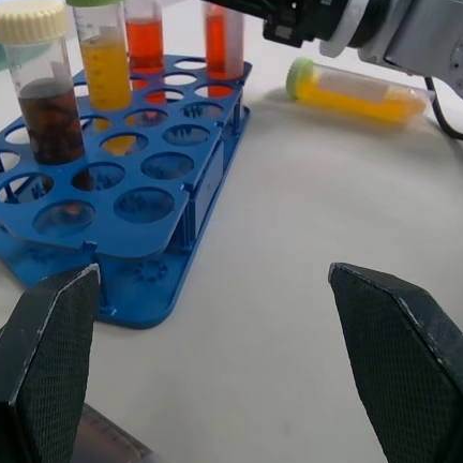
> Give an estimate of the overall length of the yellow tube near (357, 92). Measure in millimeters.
113 mm.
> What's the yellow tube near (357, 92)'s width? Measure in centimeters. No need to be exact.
3 cm.
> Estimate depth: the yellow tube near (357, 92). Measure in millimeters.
346 mm.
